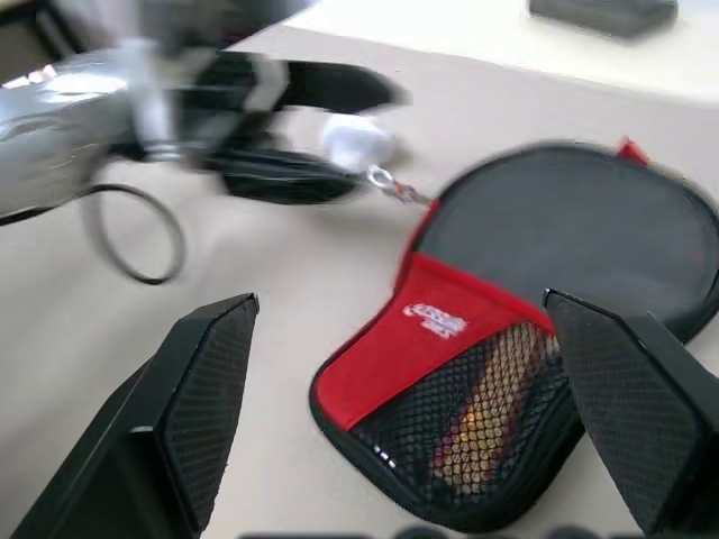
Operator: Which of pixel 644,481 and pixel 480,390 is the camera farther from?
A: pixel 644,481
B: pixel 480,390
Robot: B
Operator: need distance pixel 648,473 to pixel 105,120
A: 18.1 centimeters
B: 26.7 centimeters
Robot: B
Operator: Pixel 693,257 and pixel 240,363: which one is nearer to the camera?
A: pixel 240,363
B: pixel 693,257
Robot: A
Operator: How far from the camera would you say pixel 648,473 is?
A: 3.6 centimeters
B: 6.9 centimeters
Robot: B
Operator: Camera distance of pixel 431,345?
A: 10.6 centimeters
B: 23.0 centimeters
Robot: B
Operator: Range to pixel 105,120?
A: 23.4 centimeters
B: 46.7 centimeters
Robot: A
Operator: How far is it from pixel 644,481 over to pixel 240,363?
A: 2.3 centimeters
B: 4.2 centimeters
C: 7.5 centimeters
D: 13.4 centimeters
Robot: C
